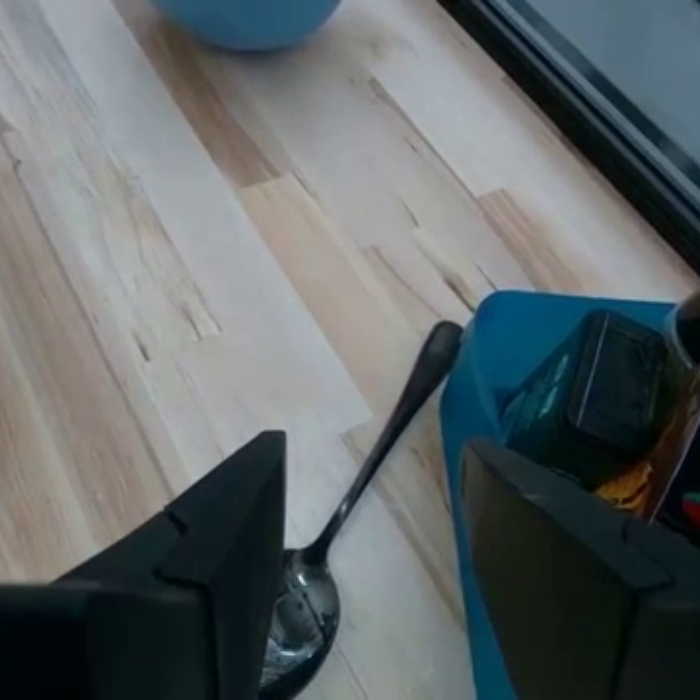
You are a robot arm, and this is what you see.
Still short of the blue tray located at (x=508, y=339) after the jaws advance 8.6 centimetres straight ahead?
Yes.
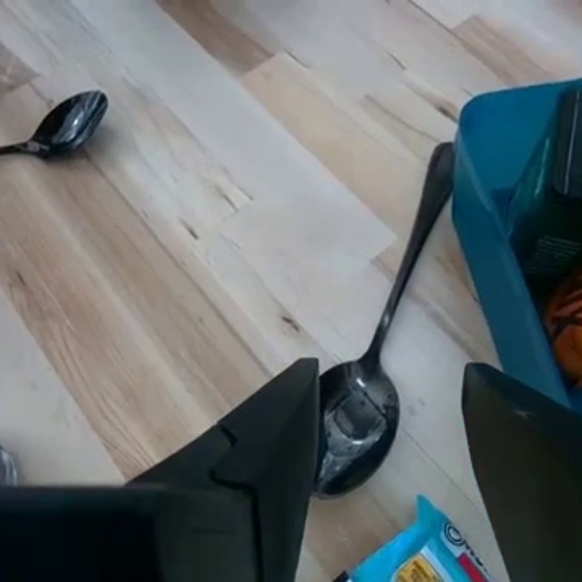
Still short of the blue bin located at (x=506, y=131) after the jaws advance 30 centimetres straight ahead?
No.
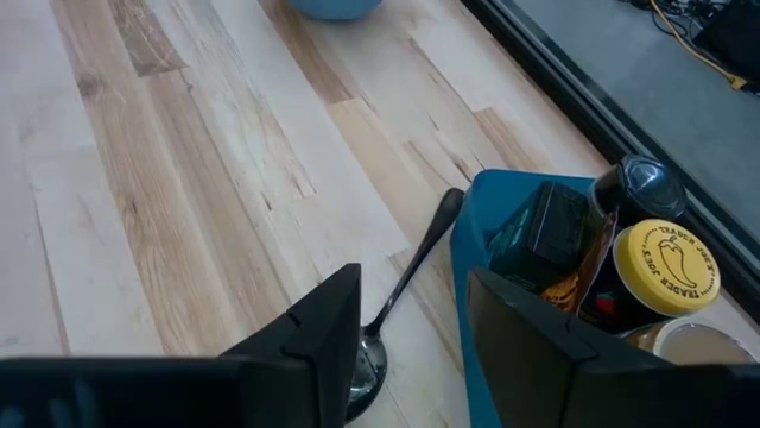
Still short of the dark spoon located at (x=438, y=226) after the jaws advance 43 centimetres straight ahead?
No.
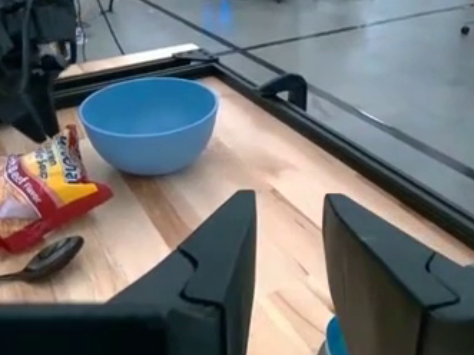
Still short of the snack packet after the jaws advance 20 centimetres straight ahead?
Yes.
